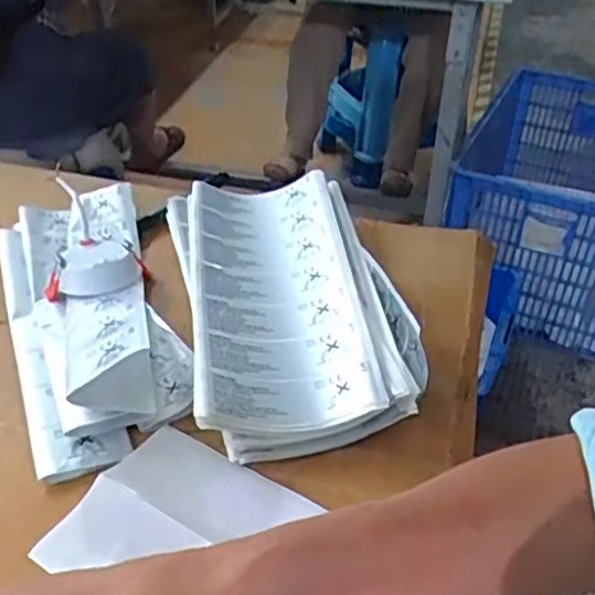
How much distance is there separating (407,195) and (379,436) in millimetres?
1643

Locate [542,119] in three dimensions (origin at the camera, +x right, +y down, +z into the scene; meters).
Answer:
(0.781, -0.566, 2.300)

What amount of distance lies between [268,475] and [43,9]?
3.818 feet

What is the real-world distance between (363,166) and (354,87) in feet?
1.10

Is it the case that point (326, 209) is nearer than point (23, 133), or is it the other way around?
point (326, 209)

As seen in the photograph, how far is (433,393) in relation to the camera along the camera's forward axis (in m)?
0.51

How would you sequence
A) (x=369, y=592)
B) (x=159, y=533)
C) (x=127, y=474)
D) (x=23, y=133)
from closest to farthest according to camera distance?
(x=369, y=592) < (x=159, y=533) < (x=127, y=474) < (x=23, y=133)

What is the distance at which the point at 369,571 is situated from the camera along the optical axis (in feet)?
0.90

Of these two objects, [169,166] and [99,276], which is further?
[169,166]

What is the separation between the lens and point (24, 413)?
0.50 m

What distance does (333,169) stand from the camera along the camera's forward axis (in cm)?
251.0

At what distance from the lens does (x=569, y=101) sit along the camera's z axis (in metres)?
2.31

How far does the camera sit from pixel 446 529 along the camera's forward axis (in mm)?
288

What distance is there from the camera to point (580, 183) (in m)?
2.40

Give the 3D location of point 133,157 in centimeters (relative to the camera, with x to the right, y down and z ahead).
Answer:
(-49.3, -42.0, 214.7)

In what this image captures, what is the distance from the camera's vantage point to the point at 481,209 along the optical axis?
1.76m

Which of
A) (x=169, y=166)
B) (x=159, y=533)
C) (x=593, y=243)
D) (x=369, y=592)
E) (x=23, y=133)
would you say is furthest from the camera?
(x=169, y=166)

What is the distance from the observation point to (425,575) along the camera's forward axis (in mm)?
286

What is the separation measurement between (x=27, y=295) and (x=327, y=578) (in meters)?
0.43

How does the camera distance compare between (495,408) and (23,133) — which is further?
(495,408)

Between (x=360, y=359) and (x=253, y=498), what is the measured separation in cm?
12.2

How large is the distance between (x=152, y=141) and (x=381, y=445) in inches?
73.42

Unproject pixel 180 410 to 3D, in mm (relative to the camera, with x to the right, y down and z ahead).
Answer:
(-84, 80, 507)
